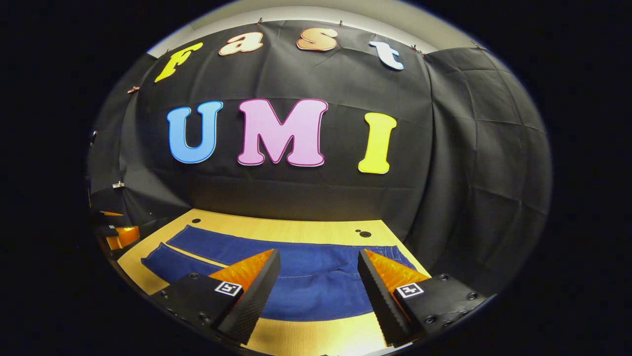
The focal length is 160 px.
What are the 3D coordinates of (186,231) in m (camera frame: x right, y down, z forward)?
(-0.558, 0.239, 0.472)

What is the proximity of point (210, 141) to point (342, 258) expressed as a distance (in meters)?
0.735

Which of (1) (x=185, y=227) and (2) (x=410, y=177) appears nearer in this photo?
(1) (x=185, y=227)

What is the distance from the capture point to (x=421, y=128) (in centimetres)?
67.2

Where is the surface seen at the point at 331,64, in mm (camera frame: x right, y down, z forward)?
(62, -590, 512)

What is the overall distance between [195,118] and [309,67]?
566mm

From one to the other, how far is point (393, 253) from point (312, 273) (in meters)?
0.329

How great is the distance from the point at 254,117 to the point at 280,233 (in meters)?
0.541

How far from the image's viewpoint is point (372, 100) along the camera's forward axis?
0.584m

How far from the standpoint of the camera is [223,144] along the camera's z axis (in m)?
0.562

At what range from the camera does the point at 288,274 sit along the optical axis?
0.377 m

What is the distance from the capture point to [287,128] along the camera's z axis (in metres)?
0.569

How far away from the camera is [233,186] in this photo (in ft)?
2.066

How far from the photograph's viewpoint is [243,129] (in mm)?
555

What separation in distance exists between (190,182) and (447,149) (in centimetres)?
137.3

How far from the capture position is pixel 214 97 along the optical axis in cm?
48.8

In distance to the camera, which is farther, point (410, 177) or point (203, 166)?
point (410, 177)

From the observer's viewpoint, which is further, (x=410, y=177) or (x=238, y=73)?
(x=410, y=177)

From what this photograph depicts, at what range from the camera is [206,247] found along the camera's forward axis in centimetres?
42.1

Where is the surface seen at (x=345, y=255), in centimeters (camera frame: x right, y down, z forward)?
(9.8, 29.0, 48.7)

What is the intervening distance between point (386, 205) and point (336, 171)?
14.35 inches
